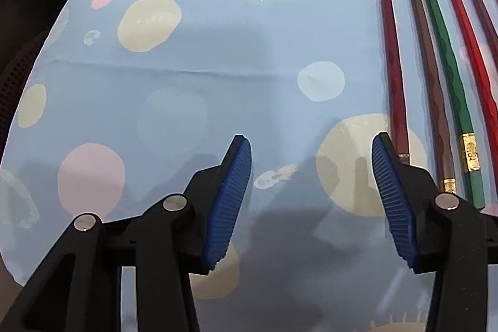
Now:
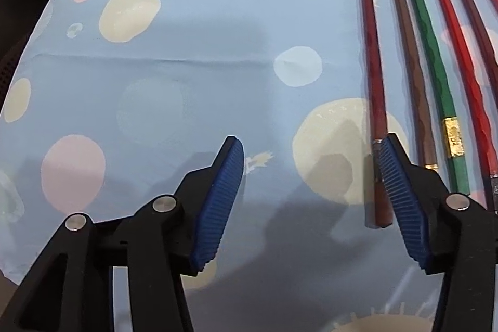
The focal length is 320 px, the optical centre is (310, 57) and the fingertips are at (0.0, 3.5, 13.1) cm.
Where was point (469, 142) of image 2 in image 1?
[485, 157]
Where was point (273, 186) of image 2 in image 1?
[295, 198]
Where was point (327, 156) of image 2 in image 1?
[349, 170]
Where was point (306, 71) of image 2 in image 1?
[329, 86]
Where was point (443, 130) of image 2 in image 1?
[461, 145]
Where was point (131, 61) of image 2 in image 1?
[149, 71]
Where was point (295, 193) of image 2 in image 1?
[315, 205]
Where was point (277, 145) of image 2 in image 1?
[300, 158]
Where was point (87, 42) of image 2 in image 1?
[105, 50]
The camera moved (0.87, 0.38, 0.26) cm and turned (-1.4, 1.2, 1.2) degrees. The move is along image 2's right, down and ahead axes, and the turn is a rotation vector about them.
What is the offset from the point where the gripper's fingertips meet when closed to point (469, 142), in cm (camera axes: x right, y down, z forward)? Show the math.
Same point in image 1: (485, 157)
Lens distortion: too large to triangulate
Estimated depth ≈ 14.3 cm
Right of the camera ≈ 8.0 cm
Down from the camera ≈ 4.3 cm
Offset = (right, down, depth) - fingertips = (8.0, 4.3, 14.3) - (0.0, 3.5, 13.1) = (8.0, 0.8, 1.2) cm
Between the fingers? no
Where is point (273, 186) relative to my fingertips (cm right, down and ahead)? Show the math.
Same point in image 1: (295, 198)
Lens distortion: too large to triangulate
Estimated depth ≈ 13.5 cm
Right of the camera ≈ -1.7 cm
Down from the camera ≈ 5.8 cm
Offset = (right, down, depth) - fingertips = (-1.7, 5.8, 13.5) - (0.0, 3.5, 13.1) = (-1.7, 2.3, 0.4) cm
Between the fingers? no
